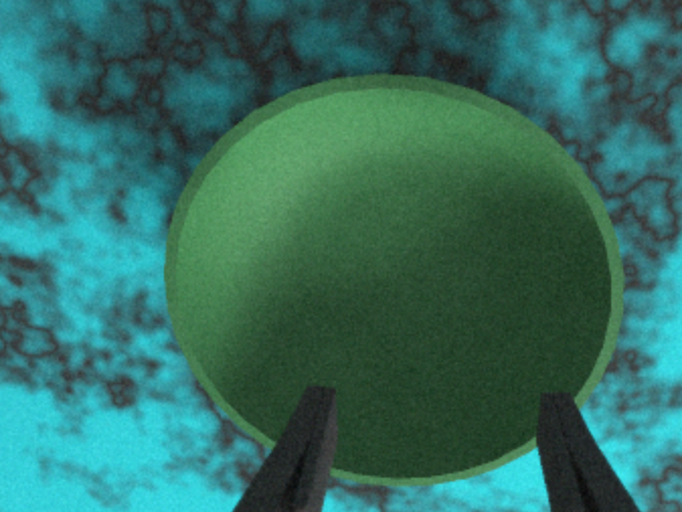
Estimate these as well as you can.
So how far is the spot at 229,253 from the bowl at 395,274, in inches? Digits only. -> 1.9
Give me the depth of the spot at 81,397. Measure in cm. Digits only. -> 23.3
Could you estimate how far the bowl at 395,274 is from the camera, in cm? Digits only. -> 19.0
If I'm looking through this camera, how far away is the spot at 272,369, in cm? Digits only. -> 19.5
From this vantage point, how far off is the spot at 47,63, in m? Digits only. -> 0.187
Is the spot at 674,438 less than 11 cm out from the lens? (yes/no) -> no
